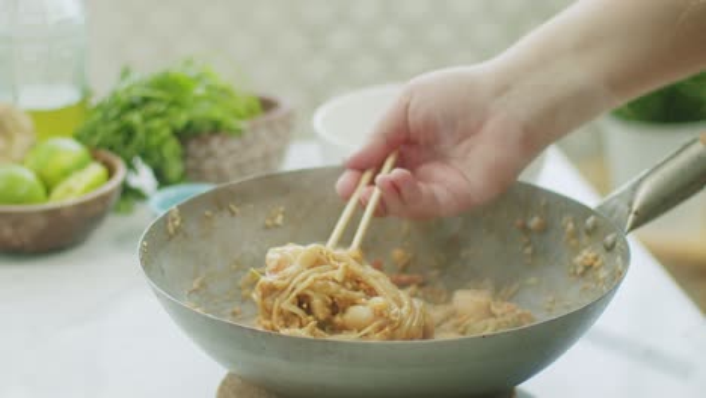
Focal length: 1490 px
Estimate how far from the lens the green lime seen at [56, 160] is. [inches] Around 57.0 in.
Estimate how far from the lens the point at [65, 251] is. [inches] Around 57.1 in.
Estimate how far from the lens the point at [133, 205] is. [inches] Around 60.2 in.
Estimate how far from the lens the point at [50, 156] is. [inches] Around 57.0 in.
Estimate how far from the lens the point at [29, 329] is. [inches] Around 51.6 in.
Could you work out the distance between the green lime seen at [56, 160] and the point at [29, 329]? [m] My estimate is 0.205 m.
